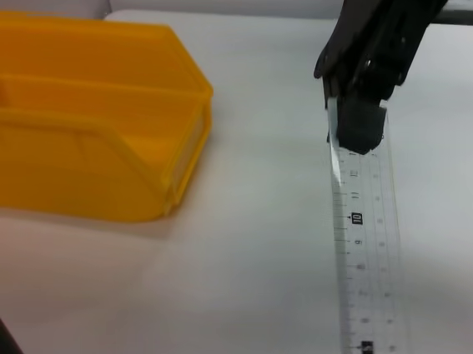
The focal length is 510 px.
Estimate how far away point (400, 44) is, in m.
0.28
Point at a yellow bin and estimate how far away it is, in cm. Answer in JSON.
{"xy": [67, 135], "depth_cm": 35.7}
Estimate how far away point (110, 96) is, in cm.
48.1
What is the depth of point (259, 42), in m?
0.66
